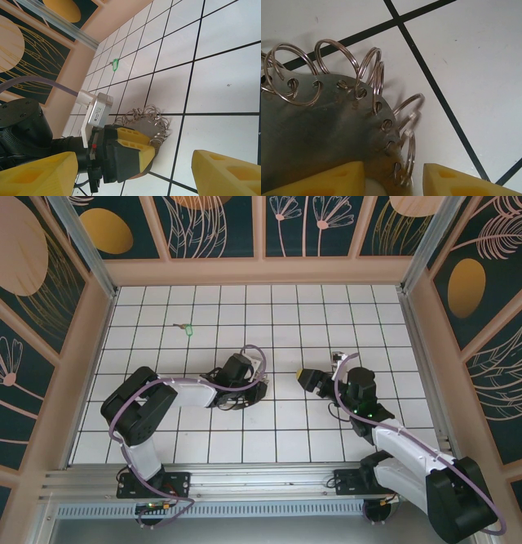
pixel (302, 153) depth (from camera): 9.1 cm
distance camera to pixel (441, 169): 8.6 cm
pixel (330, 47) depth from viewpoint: 10.1 cm
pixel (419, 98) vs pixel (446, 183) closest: pixel (446, 183)
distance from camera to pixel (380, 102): 10.4 cm
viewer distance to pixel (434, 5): 12.4 cm
